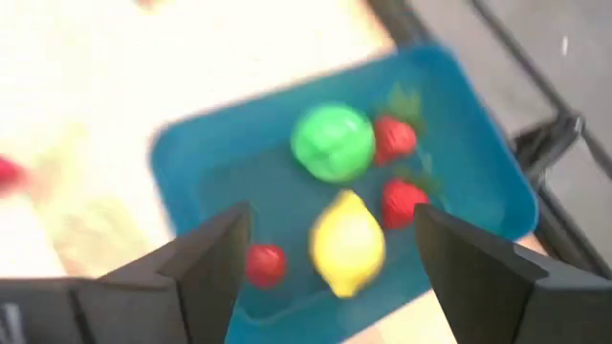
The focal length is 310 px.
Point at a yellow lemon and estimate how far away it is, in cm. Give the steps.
Location: (346, 243)
Edges: (319, 218), (376, 274)
Apparent size = sqrt((376 - 319)**2 + (274 - 218)**2) = 80 px
Actual size ~ 4.5 cm
Distance = focal length * actual size / apparent size = 310 * 4.5 / 80 = 17.4 cm
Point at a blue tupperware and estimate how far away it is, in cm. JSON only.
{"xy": [183, 172], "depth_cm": 19.3}
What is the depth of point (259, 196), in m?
0.217
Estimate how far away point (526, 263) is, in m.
0.065
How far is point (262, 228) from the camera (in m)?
0.211
